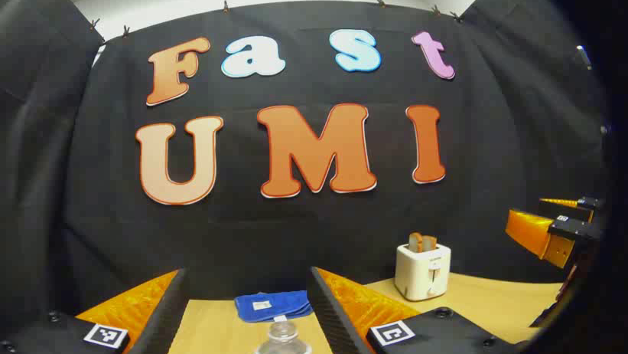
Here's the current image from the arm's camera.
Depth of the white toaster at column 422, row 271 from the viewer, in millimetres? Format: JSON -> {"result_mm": 557}
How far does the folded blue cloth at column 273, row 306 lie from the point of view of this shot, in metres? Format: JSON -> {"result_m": 0.588}
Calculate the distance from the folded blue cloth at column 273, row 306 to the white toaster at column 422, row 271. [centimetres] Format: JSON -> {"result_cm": 41.2}
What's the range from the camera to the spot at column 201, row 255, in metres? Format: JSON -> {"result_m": 0.623}
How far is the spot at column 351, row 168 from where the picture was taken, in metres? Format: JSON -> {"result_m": 0.721}
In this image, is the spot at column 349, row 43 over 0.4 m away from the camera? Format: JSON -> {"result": true}
